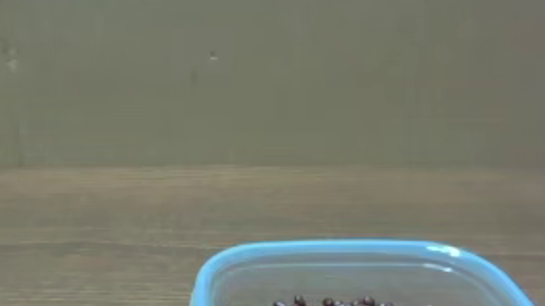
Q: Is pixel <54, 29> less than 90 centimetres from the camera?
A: yes
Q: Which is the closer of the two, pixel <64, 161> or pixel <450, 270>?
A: pixel <450, 270>
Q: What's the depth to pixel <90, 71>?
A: approx. 57.7 centimetres
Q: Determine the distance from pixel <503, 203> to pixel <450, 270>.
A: approx. 24.9 centimetres
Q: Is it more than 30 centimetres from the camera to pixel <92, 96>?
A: yes
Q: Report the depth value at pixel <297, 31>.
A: approx. 58.6 centimetres
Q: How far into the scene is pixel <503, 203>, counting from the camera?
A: approx. 58.1 centimetres
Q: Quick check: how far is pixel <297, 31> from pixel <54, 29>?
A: approx. 22.3 centimetres
